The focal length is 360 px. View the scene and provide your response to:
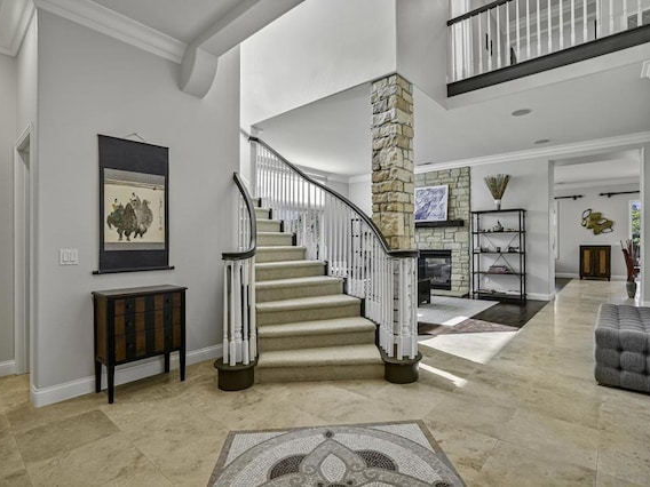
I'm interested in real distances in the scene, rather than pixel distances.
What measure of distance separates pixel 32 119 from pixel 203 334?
7.38 ft

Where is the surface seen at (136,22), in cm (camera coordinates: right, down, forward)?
(-155, -183, 305)

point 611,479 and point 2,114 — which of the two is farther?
point 2,114

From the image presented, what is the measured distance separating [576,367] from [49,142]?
4777 millimetres

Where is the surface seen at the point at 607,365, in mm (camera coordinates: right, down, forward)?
(2243, 969, 2803)

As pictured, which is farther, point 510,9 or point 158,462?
point 510,9

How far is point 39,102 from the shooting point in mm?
2692

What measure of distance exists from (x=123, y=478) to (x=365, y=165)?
750 centimetres

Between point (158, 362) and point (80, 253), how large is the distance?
116cm

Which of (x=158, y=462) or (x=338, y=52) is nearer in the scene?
(x=158, y=462)

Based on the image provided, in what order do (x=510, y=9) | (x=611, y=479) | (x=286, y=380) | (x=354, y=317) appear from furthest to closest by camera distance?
(x=510, y=9), (x=354, y=317), (x=286, y=380), (x=611, y=479)

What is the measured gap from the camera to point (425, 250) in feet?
27.3

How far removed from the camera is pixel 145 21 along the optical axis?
3040mm

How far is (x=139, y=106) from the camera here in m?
3.19

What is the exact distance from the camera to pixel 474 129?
18.5 ft

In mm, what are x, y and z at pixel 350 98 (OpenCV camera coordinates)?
(324, -1798, 4488)

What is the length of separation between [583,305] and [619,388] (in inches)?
164

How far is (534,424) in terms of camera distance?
2.28 metres

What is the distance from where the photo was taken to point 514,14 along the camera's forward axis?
6516 millimetres

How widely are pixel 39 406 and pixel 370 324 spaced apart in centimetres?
264

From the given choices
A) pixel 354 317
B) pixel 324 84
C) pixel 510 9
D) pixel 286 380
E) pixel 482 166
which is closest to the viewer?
pixel 286 380

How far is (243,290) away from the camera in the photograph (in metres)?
3.00

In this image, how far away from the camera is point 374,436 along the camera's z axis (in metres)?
2.17
